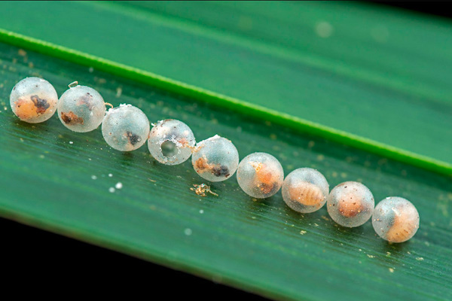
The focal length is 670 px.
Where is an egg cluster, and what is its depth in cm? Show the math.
Location: (215, 159)
Opposite edges: (13, 89), (416, 228)
Apparent size = sqrt((416 - 13)^2 + (228 - 89)^2) = 426 px
Actual size ≈ 1.2 cm
Depth = focal length * actual size / apparent size = 670 * 1.2 / 426 = 1.9 cm
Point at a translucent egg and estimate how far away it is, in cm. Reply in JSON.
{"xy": [33, 100], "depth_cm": 1.8}
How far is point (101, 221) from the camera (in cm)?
1.7
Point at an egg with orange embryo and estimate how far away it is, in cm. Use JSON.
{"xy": [350, 204], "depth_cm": 1.9}
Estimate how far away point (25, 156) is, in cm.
1.8
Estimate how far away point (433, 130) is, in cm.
2.3
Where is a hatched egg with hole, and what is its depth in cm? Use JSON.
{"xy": [171, 141], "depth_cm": 1.9}
